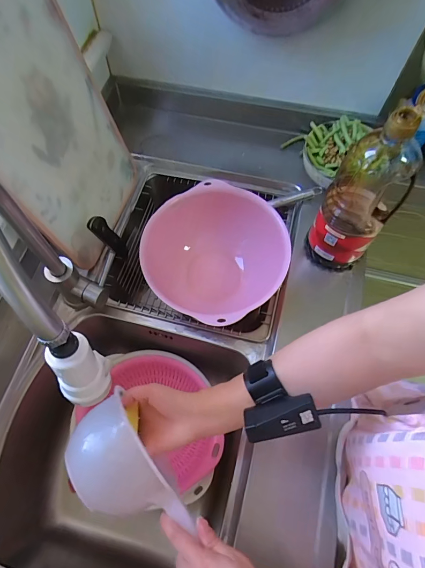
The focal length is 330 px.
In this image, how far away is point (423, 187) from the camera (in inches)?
26.85

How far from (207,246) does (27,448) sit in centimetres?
60.2

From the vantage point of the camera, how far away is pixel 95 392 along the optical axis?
33.6 centimetres

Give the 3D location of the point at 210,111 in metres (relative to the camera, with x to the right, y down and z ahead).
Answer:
(-0.009, -0.364, 0.743)

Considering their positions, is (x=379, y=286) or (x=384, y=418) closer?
(x=384, y=418)

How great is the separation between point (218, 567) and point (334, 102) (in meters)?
0.799

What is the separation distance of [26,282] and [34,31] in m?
0.372

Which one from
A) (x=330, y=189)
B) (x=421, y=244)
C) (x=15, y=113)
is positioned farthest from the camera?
(x=421, y=244)

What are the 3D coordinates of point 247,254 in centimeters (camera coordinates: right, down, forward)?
(6.1, -5.0, 60.8)

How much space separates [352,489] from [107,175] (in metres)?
0.597

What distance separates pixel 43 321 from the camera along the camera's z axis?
0.256 m

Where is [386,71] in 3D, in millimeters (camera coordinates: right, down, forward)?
(322, -392, 679)

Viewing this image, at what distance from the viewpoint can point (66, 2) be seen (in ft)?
2.130

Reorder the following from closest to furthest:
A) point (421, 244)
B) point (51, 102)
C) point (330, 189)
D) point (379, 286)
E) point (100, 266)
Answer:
point (51, 102)
point (330, 189)
point (100, 266)
point (421, 244)
point (379, 286)

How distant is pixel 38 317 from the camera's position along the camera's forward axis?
0.253 m

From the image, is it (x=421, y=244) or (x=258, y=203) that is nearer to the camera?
(x=258, y=203)

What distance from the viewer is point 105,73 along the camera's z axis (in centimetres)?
72.6

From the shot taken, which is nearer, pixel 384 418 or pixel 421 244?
pixel 384 418

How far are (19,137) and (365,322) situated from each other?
0.468m

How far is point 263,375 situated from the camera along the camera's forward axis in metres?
0.354

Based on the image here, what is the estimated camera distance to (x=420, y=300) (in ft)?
0.958

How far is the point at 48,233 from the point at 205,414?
35.5 centimetres

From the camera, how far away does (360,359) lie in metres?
0.325
